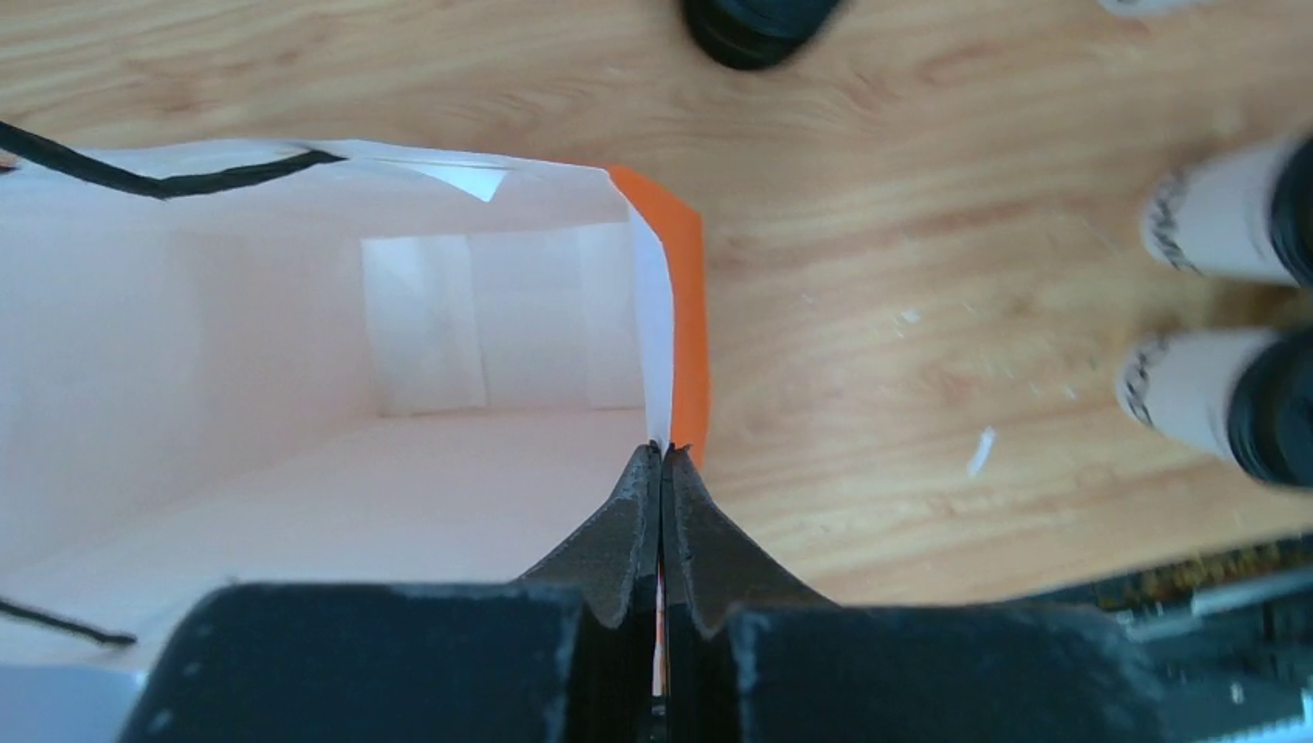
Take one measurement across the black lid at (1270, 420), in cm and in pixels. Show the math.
Real size: about 7.0 cm
Edge pixels: (1270, 347), (1270, 482)
Apparent size = 482 - 347 = 135 px
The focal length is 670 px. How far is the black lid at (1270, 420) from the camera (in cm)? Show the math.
Distance = focal length * real size / apparent size = 670 * 7.0 / 135 = 34.7 cm
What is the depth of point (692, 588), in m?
0.074
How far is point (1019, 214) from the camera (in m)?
0.431
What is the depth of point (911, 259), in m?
0.431
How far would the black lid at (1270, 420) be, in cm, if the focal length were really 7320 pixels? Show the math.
Distance = focal length * real size / apparent size = 7320 * 7.0 / 135 = 379.6 cm
